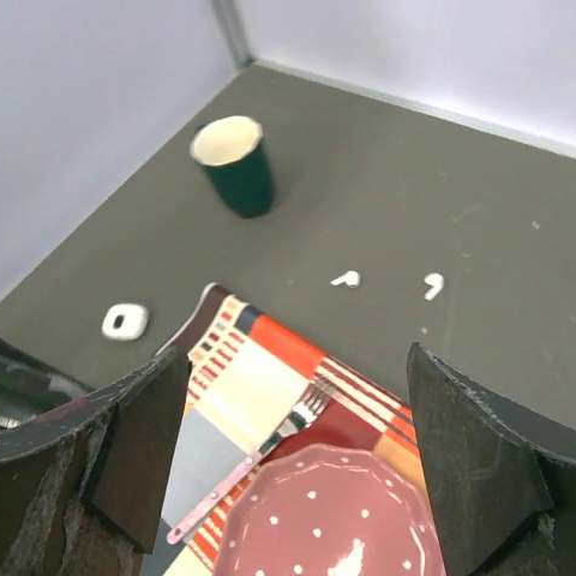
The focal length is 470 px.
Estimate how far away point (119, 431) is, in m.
0.092
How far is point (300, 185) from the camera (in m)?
0.652
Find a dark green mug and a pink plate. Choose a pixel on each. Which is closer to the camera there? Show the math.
Dark green mug: at (228, 147), depth ≈ 58.1 cm
Pink plate: at (327, 510), depth ≈ 42.0 cm
Comparison: 42.0 < 58.1
Closer: pink plate
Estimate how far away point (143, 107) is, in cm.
76.1
